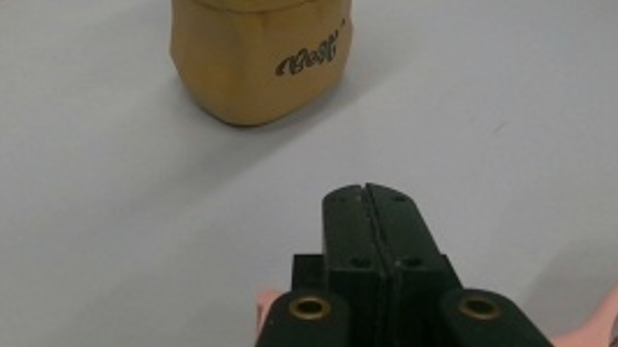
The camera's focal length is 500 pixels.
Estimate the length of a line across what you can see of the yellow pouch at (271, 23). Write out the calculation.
Physical span ~ 7.6 cm
Endpoints: (172, 23), (350, 23)
Span in pixels = 350 - 172 = 178 px
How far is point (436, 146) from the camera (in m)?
0.231
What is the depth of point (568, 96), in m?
0.255
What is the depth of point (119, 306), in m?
0.181
